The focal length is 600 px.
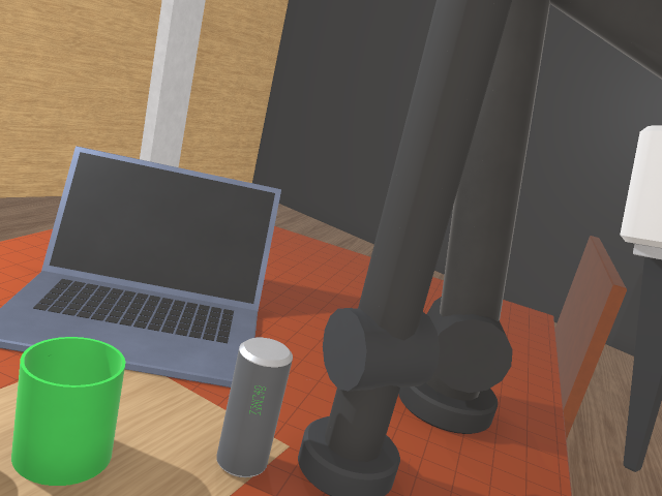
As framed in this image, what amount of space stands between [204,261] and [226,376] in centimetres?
26.2

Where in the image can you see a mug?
[66,415]

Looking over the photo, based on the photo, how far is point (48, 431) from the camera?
516 mm

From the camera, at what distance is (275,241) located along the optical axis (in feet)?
4.545

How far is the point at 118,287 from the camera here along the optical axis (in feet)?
3.036

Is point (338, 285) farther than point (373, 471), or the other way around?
point (338, 285)

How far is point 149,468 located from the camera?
0.584 m

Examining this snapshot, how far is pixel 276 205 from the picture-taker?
100.4 centimetres

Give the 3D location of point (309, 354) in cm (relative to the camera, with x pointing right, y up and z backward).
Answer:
(-3.1, -15.8, -89.0)

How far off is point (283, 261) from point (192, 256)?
12.69 inches

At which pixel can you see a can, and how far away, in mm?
[253,406], 575 mm

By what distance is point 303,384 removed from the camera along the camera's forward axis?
31.66 inches

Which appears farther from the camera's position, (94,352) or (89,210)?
(89,210)

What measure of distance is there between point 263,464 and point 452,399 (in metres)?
0.291

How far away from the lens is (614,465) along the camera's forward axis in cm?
222.2

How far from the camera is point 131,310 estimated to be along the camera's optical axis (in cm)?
86.2

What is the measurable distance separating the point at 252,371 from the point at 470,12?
1.205ft

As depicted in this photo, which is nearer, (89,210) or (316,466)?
(316,466)

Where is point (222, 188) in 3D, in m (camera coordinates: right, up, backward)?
(-0.178, 0.098, -0.993)

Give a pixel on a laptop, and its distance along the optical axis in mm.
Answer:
(148,268), 948 mm
